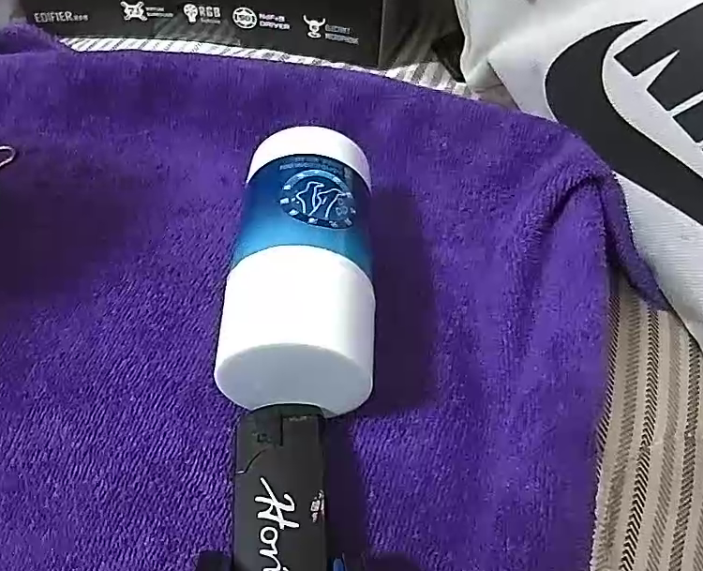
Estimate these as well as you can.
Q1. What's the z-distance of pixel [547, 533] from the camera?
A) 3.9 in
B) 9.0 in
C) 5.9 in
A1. A

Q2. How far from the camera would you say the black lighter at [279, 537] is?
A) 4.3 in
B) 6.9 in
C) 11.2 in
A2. A

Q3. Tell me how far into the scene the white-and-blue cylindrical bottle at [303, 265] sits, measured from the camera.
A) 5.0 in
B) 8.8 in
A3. A

